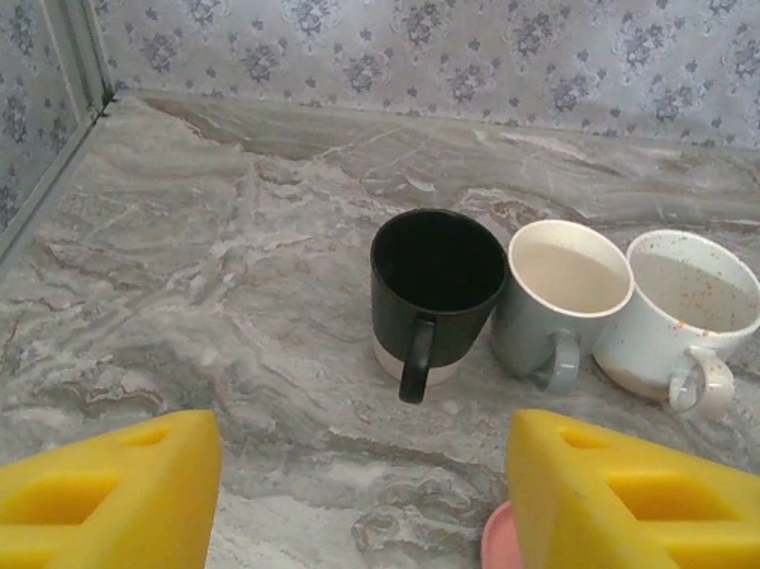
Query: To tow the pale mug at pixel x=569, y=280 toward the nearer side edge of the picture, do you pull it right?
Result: yes
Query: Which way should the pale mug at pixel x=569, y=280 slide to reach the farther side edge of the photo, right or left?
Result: left
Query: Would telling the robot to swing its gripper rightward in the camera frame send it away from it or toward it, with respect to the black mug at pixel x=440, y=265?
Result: toward it
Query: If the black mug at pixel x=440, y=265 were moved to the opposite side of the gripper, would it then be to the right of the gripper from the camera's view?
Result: no
